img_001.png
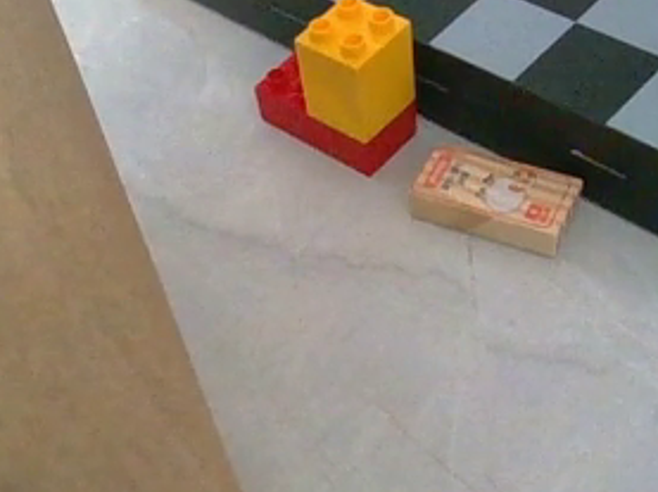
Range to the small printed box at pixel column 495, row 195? 353 millimeters.
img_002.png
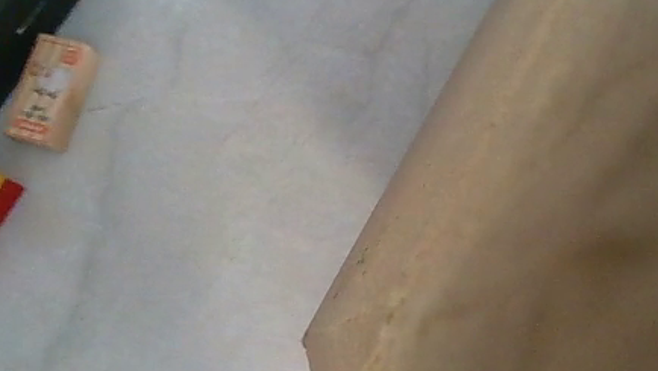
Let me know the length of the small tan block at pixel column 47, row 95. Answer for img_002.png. 61 millimeters.
